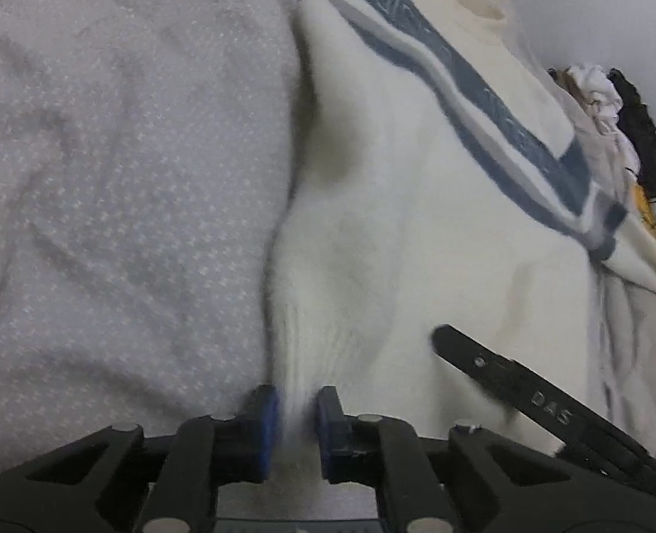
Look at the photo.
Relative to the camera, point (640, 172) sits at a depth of 109 cm.
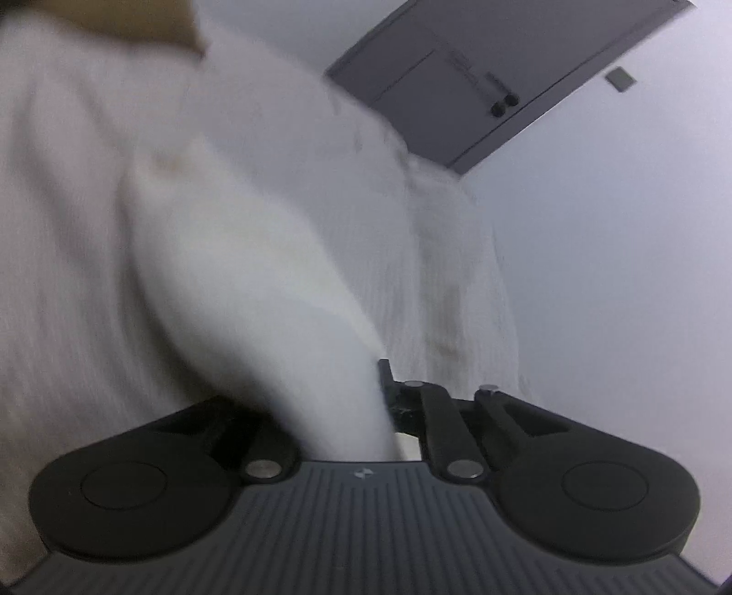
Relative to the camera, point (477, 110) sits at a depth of 109 cm.
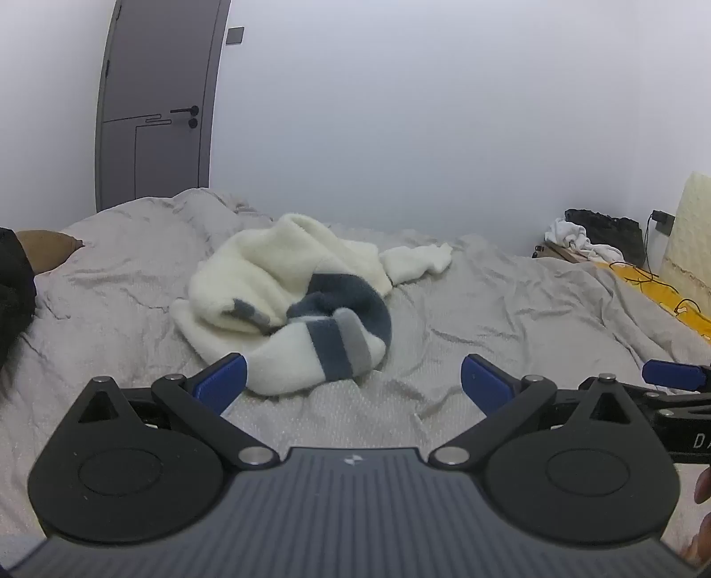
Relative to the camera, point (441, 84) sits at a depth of 115 cm.
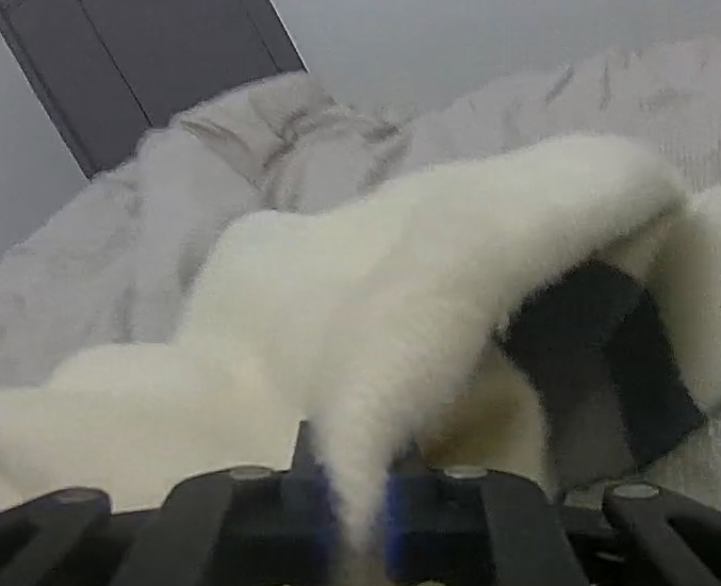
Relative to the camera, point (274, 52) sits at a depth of 148 cm.
